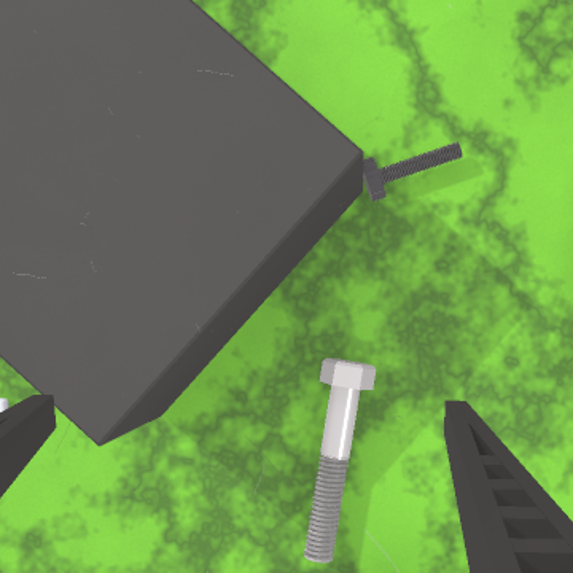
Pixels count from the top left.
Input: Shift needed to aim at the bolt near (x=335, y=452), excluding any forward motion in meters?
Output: Adjust 0.01 m to the right and 0.06 m down.
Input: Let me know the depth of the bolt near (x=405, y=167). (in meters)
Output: The camera is 0.25 m from the bolt near (x=405, y=167).
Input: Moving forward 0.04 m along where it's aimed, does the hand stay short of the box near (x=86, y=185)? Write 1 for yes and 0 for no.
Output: 1
